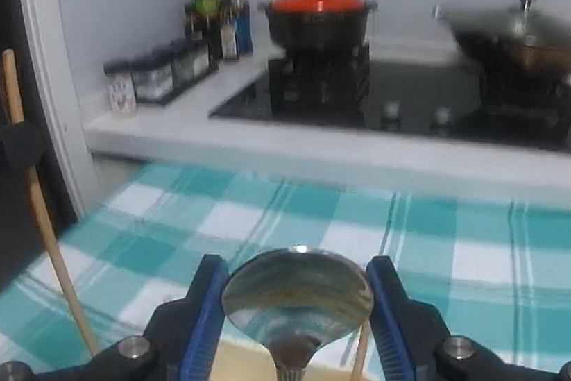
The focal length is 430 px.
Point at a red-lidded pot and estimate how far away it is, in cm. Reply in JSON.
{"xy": [319, 18], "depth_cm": 78.0}
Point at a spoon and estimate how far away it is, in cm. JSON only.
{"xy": [295, 300], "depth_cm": 10.1}
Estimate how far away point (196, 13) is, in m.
1.05
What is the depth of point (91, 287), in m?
0.48
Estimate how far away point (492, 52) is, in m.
0.67
